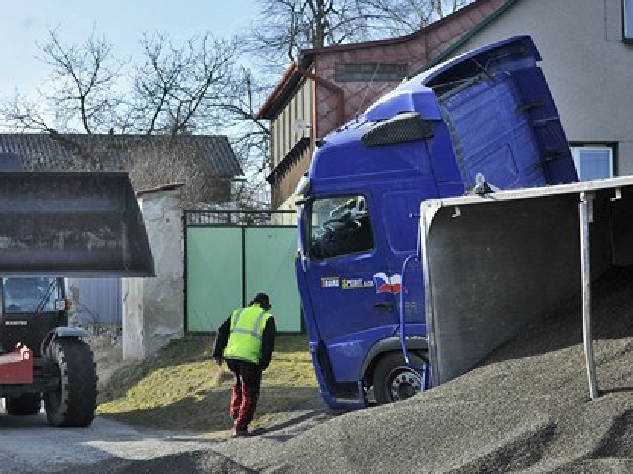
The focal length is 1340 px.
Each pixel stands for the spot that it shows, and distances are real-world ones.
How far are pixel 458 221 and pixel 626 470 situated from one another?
12.4 feet

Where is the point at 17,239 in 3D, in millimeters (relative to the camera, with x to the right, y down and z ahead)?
(-3754, 28, 16750)

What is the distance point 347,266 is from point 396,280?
2.25ft

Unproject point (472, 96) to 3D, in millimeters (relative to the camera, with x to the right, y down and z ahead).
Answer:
(1596, -1441, 13838)

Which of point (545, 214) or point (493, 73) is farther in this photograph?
point (493, 73)

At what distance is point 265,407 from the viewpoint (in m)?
16.5

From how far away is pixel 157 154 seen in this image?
4035 cm

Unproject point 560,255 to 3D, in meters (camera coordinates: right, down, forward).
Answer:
(2.15, 0.17, 11.90)

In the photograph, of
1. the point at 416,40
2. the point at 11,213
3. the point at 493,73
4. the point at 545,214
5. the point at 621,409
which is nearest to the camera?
the point at 621,409

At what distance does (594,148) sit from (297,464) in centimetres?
1629

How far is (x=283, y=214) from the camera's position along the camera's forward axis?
27608mm

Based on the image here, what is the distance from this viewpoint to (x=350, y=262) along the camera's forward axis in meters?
13.8

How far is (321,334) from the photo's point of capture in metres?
14.3

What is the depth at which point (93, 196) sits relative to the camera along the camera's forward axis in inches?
674

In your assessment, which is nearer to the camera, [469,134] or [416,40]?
[469,134]

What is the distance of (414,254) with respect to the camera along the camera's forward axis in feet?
43.3

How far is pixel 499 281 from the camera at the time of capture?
11954 mm

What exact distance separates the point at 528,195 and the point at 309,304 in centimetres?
399

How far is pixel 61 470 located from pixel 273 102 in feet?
78.3

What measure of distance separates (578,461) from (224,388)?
1025 centimetres

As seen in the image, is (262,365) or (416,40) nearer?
(262,365)

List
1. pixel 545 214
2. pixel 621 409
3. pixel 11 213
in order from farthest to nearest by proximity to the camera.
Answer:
pixel 11 213 > pixel 545 214 > pixel 621 409

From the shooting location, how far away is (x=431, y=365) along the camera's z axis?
1201 centimetres
